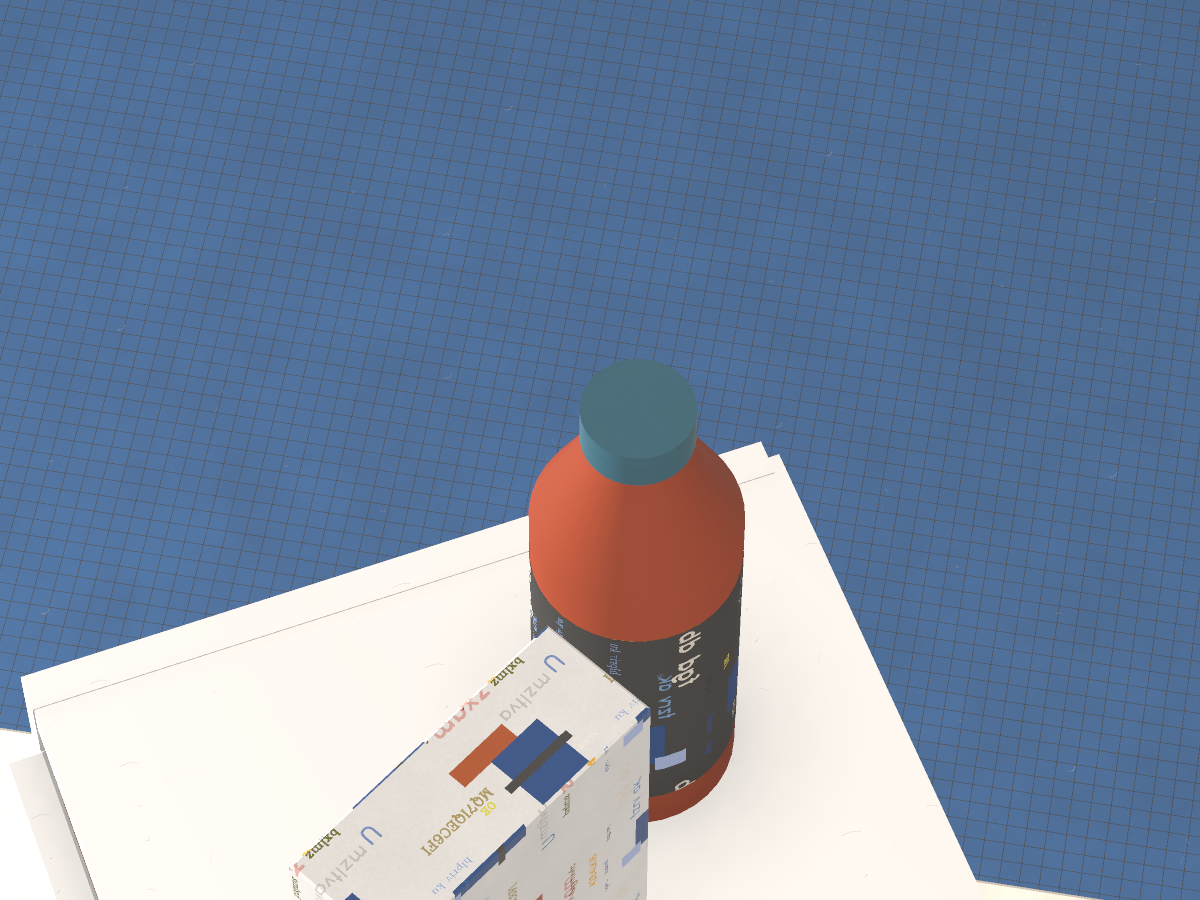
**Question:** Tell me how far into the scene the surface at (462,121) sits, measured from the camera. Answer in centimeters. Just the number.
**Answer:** 329

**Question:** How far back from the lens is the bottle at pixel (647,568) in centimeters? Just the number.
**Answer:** 129

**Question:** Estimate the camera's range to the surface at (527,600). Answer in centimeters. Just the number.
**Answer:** 144

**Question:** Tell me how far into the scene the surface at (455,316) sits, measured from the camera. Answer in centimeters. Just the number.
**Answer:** 321

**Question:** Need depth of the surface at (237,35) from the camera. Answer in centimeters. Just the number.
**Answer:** 333

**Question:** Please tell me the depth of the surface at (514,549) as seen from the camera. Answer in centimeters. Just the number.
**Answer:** 144

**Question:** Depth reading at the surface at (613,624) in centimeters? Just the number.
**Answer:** 130

